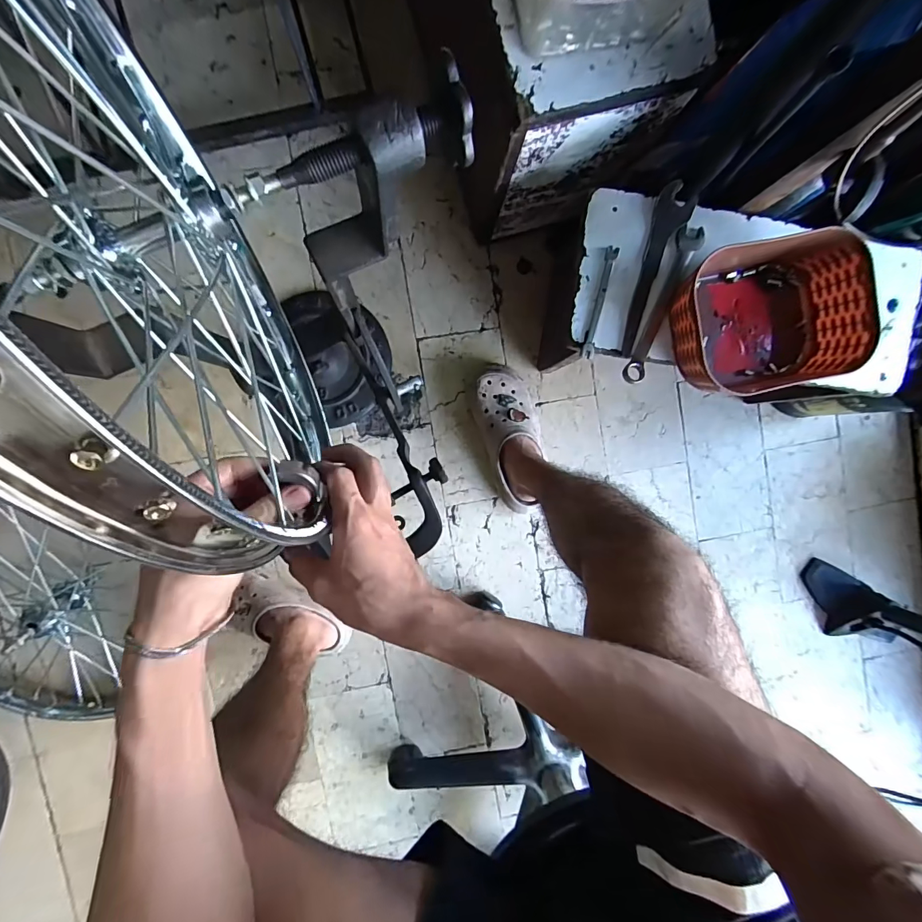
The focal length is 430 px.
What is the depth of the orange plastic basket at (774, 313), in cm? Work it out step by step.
Edge pixels: (670, 333), (876, 297)
Actual span across the view: about 24.9 cm
Span in pixels = sqrt((876 - 670)^2 + (333 - 297)^2) = 209 px
Distance = focal length * actual span / span in pixels = 430 * 24.9 / 209 = 51.2 cm
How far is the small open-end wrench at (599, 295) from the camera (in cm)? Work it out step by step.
Edge pixels: (613, 247), (585, 358)
Actual span across the view: about 14.0 cm
Span in pixels = sqrt((613 - 585)^2 + (358 - 247)^2) = 114 px
Distance = focal length * actual span / span in pixels = 430 * 14.0 / 114 = 52.8 cm
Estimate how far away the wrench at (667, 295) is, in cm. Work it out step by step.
Edge pixels: (694, 227), (631, 383)
Actual span across the view: about 21.0 cm
Span in pixels = sqrt((694 - 631)^2 + (383 - 227)^2) = 168 px
Distance = focal length * actual span / span in pixels = 430 * 21.0 / 168 = 53.8 cm
